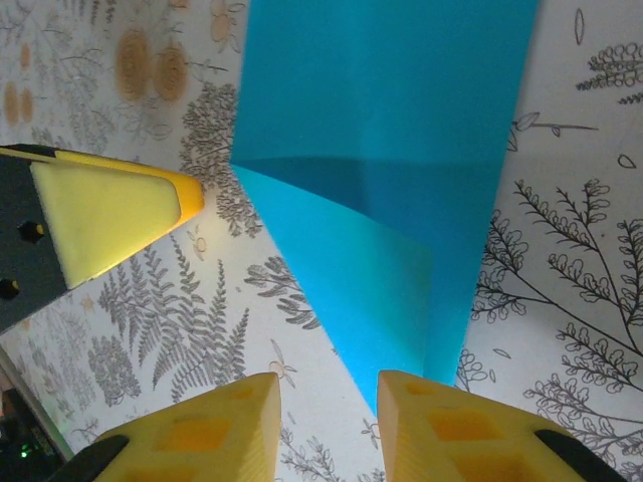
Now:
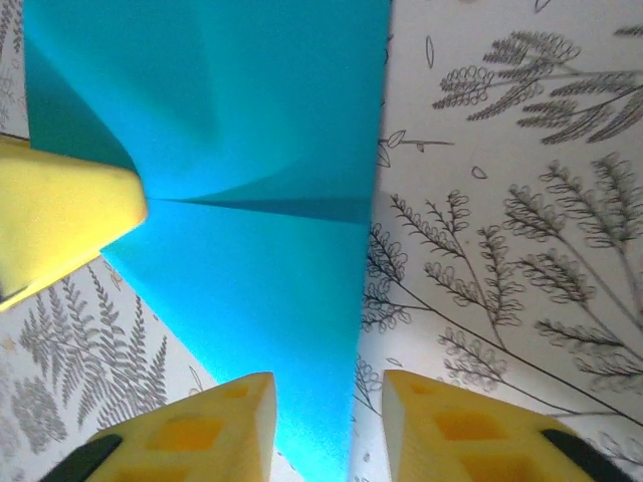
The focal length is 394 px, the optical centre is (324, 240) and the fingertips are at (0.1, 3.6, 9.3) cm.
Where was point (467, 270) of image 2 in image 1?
[600, 265]
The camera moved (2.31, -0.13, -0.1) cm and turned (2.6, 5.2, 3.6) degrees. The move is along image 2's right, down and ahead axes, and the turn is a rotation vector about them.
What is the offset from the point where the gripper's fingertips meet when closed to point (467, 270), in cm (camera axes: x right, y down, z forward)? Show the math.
Same point in image 1: (600, 265)
Lens distortion: small
With the camera's turn undone = (600, 265) rotated by (-2.6, -5.2, -3.6) degrees = (552, 266)
Shift in x = 552 - 467 = 85 px
Pixels from centre = 552 - 324 = 228 px
Depth = (focal length · move right - pixels from centre · move ahead) / shift = (394 · 2.31 - 228 · (-0.1)) / 85 = (910.14 - (-22.8)) / 85 = 932.94 / 85 = 11.0 cm
Right of the camera = (x - centre x) · depth / focal length = (467 - 324) · 11.0 / 394 = 4.0 cm
Down from the camera = (y - centre y) · depth / focal length = (270 - 240) · 11.0 / 394 = 0.8 cm
Offset = (right, down, depth) - fingertips = (4.0, 0.8, 11.0) - (0.1, 3.6, 9.3) = (3.9, -2.8, 1.7) cm
Between the fingers? no
